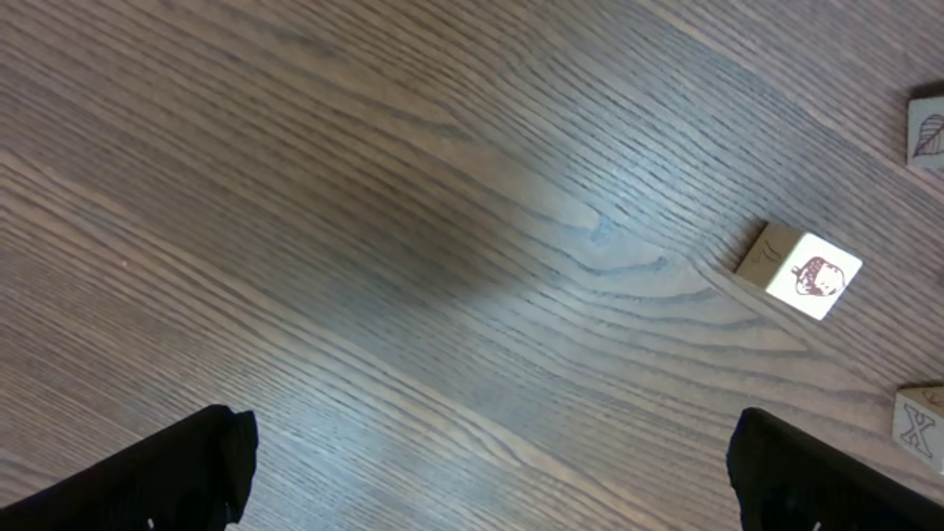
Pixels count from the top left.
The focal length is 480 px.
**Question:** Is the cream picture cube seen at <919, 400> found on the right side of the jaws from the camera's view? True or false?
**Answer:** true

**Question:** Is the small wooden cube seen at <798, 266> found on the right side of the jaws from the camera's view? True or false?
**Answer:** true

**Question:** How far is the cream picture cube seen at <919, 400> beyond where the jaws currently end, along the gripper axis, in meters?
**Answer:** about 0.115 meters

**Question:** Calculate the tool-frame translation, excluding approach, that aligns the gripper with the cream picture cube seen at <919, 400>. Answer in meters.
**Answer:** right: 0.225 meters, then down: 0.094 meters

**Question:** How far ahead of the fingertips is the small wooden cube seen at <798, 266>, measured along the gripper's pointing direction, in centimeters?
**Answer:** about 11.5 centimeters

